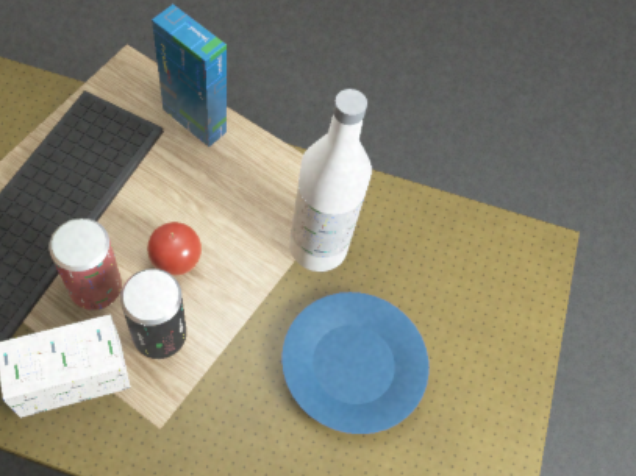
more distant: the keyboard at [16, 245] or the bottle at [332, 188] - the keyboard
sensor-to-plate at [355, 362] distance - 36.3 inches
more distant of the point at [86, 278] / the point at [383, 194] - the point at [383, 194]
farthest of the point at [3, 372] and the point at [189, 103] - the point at [189, 103]
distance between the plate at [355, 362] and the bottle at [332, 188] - 9.3 inches
